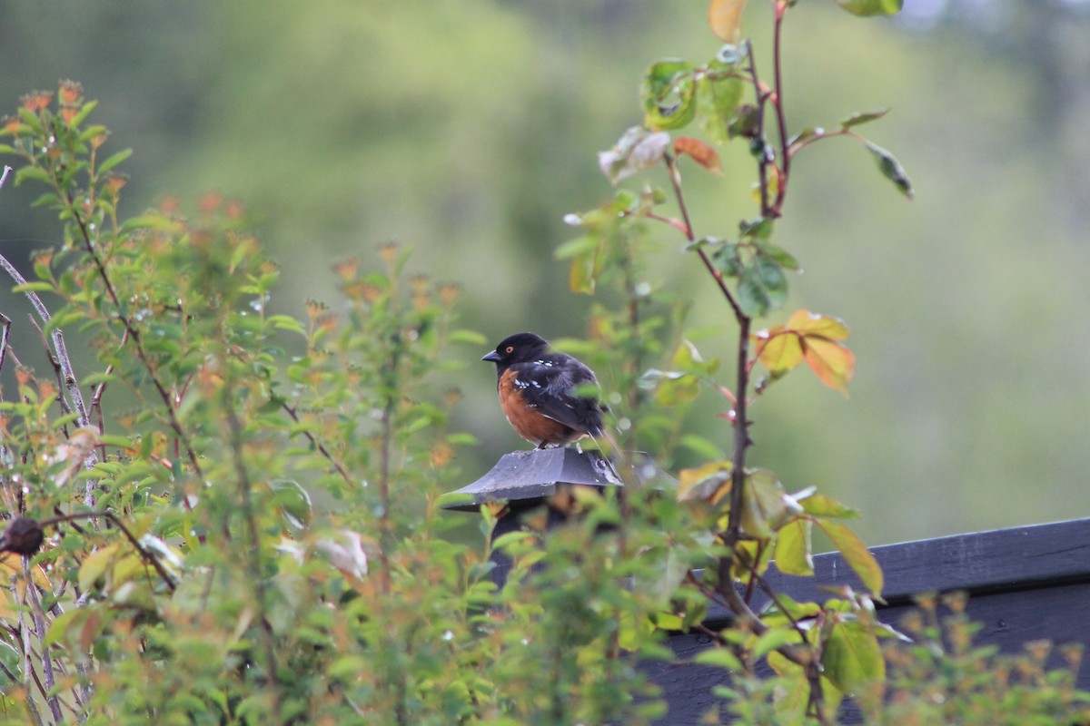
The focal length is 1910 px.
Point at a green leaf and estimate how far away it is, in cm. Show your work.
Position in the image: (855, 554)
Edge pixels: (827, 519), (881, 594)
Apparent size = sqrt((881 - 827)**2 + (594 - 519)**2) = 92 px
Real size ~ 7.2 cm
Depth = focal length * real size / apparent size = 1910 * 7.2 / 92 = 149.5 cm
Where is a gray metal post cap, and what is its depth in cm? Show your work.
Position in the image: (533, 476)
Edge pixels: (440, 501), (607, 462)
Apparent size = sqrt((607 - 440)**2 + (501 - 462)**2) = 171 px
Real size ~ 16.0 cm
Depth = focal length * real size / apparent size = 1910 * 16.0 / 171 = 178.7 cm
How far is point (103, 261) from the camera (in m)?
1.484
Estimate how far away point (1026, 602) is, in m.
1.616
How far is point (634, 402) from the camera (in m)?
1.352
